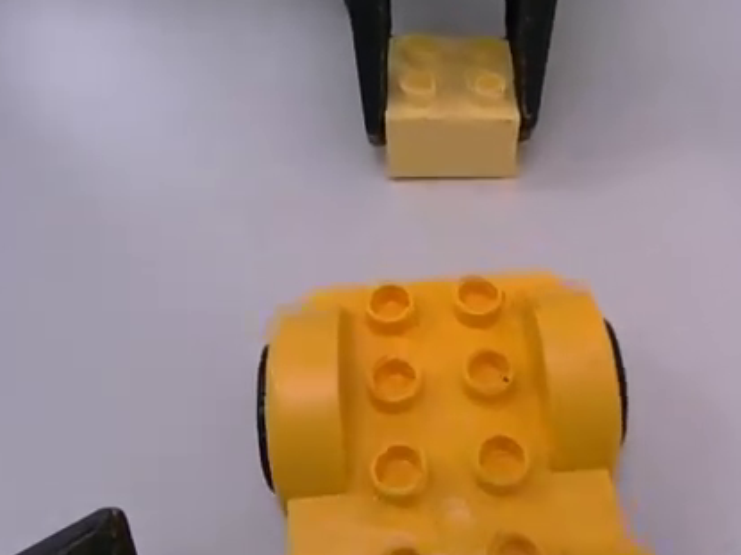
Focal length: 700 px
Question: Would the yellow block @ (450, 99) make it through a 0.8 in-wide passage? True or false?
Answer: False

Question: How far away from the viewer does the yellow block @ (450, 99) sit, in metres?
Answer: The yellow block @ (450, 99) lies at roughly 0.172 m from the camera.

